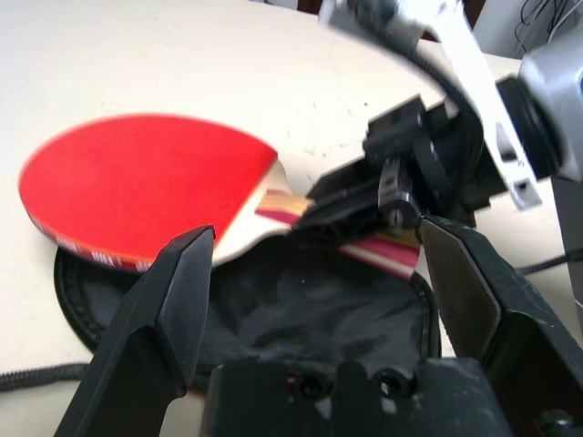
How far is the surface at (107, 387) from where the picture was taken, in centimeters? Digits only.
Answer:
6.6
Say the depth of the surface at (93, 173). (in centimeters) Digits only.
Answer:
25.0
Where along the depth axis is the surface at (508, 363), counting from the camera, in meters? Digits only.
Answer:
0.079
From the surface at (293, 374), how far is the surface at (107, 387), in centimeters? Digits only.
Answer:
3.5
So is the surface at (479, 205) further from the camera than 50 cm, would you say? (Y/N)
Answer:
N
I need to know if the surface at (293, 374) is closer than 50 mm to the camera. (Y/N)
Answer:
N
